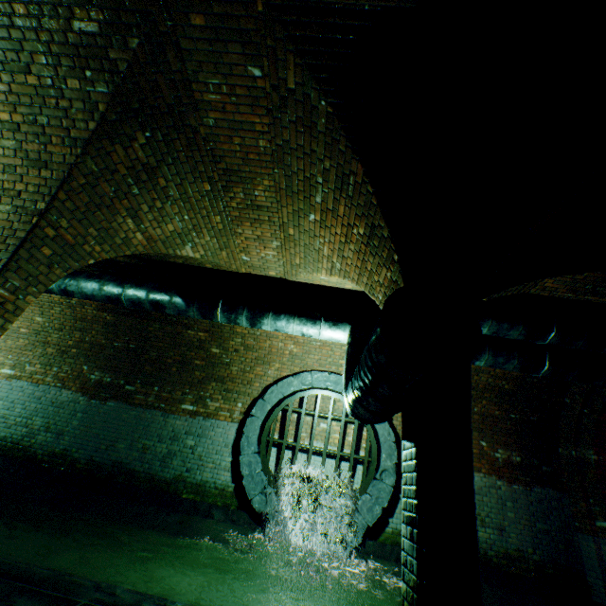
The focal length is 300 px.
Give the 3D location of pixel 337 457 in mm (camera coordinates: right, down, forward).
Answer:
(750, 3359, 6574)

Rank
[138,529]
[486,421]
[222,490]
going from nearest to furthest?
[138,529] → [222,490] → [486,421]

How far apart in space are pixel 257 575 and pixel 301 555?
46.4 inches

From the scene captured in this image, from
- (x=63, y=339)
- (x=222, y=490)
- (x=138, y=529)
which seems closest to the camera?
(x=138, y=529)

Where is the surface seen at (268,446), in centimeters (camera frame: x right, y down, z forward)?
(-80, 333, 703)

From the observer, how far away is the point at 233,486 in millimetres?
6652

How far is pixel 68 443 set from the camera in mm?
7102

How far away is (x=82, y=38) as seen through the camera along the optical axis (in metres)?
2.93

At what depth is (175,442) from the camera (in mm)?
7090

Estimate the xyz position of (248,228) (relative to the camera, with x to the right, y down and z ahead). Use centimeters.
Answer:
(-89, -122, 498)

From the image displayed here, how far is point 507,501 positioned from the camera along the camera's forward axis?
21.2 feet

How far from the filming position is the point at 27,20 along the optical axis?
292 cm

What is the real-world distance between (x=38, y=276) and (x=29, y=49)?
7.87ft

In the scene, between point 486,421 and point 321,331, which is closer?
point 321,331

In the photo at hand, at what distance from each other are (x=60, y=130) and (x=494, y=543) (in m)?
9.85

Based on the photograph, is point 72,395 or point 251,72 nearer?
point 251,72

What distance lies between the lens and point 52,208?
3566 millimetres

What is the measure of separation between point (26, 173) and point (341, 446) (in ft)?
23.7

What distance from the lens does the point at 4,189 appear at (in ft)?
11.7

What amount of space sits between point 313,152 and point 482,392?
6.71 meters

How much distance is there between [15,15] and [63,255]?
2396 mm

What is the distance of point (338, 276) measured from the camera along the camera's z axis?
4820 mm

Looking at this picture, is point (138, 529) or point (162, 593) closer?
point (162, 593)
